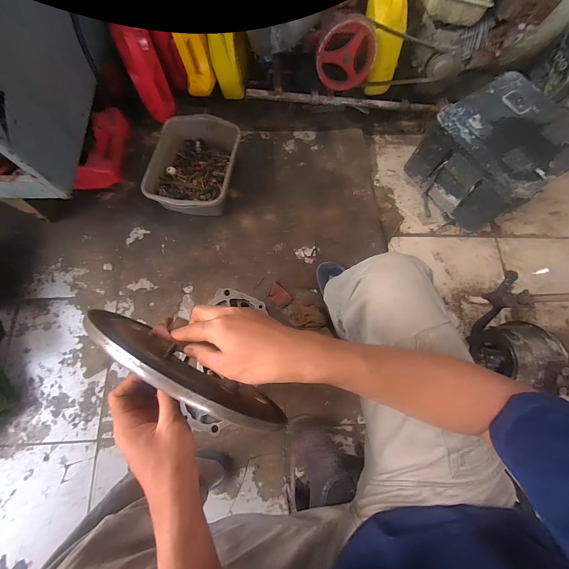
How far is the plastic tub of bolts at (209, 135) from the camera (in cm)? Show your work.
Edges: (202, 113), (178, 212)
True span ~ 35.2 cm
Span in pixels = sqrt((202 - 178)**2 + (212 - 113)**2) = 102 px
Focal length ~ 260 px
Distance from the camera = focal length * true span / span in pixels = 260 * 35.2 / 102 = 89.7 cm
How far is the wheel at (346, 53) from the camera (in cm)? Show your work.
Edges: (347, 15), (347, 90)
True span ~ 24.4 cm
Span in pixels = 90 - 15 = 75 px
Distance from the camera = focal length * true span / span in pixels = 260 * 24.4 / 75 = 84.6 cm
